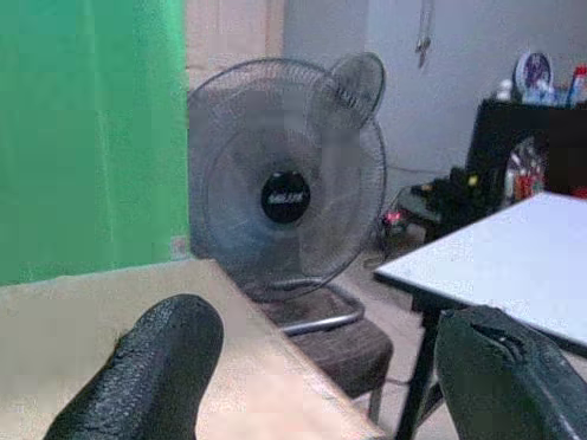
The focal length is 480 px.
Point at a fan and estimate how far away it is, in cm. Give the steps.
Location: (288, 191)
Opposite edges: (285, 59), (289, 297)
Apparent span = √((289 − 285)² + (297 − 59)²) = 238 px
Actual span ≈ 43.4 cm
Depth = focal length × actual span ÷ apparent span = 480 × 43.4 ÷ 238 = 87.5 cm
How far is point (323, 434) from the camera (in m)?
0.30
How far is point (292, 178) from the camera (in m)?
0.80
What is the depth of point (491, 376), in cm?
7.6
